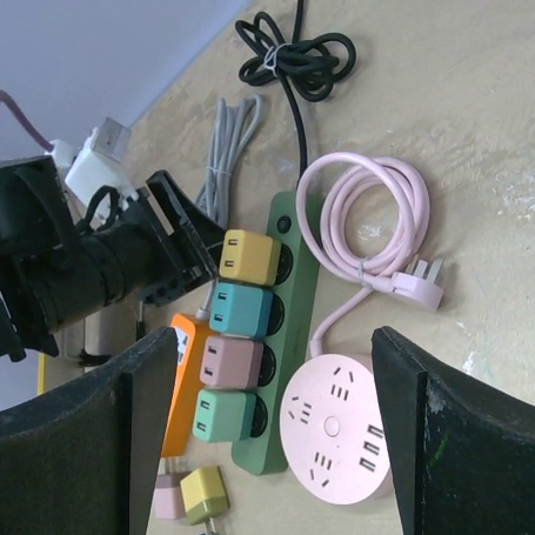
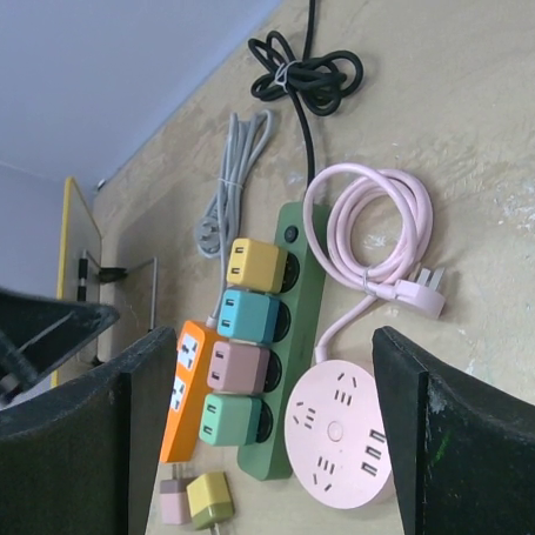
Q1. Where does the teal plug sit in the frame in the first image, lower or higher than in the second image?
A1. lower

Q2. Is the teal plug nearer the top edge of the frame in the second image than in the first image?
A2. yes

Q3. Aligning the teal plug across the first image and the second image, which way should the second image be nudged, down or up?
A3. down

